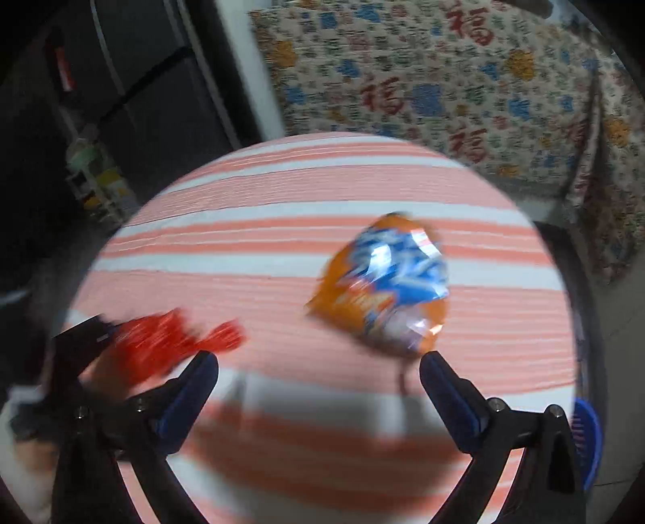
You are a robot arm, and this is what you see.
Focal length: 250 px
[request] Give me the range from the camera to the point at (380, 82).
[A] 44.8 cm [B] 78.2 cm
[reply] A
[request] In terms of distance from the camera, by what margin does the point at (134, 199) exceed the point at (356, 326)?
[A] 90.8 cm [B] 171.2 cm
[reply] A
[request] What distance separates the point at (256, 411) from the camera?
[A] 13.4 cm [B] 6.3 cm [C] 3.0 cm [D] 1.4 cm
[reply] A
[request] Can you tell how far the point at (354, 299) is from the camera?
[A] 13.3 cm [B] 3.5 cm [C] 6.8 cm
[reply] A
